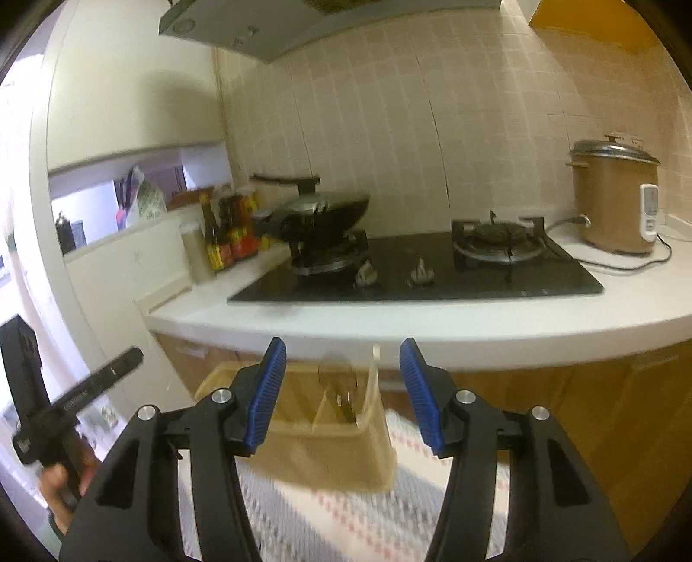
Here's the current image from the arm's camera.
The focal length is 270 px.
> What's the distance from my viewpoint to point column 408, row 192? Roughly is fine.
81 centimeters
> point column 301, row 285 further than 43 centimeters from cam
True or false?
true
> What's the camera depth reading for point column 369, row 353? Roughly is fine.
35 centimeters
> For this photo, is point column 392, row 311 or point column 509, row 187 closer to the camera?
point column 392, row 311
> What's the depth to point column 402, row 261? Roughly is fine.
56 centimeters
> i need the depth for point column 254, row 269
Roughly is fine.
77 centimeters
